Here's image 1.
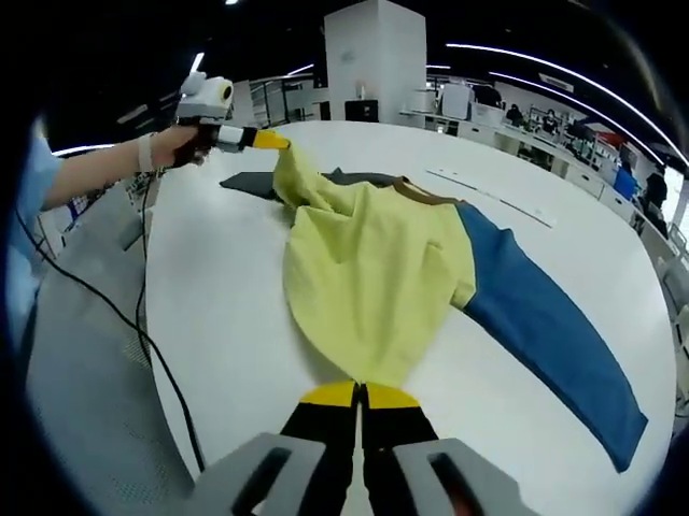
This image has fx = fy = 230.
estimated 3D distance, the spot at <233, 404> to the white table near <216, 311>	4 inches
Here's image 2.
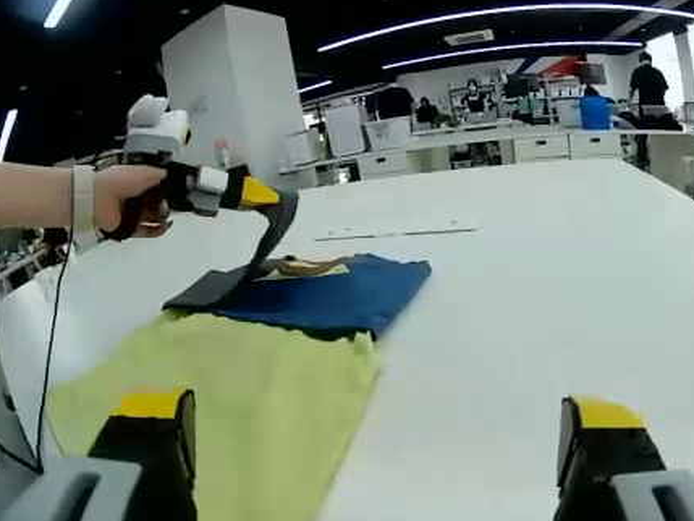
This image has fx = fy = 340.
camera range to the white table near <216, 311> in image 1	8 inches
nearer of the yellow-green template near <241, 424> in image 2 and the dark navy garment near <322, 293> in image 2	the yellow-green template
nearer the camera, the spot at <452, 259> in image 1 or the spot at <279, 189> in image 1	the spot at <452, 259> in image 1
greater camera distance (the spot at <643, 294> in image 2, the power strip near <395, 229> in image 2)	the power strip near <395, 229> in image 2
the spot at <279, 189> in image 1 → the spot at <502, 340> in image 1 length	13 inches
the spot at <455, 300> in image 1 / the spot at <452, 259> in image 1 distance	2 inches
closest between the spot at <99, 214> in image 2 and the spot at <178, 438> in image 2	the spot at <178, 438> in image 2
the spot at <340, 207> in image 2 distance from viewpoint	33 inches
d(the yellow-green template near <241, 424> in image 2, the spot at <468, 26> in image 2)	241 inches
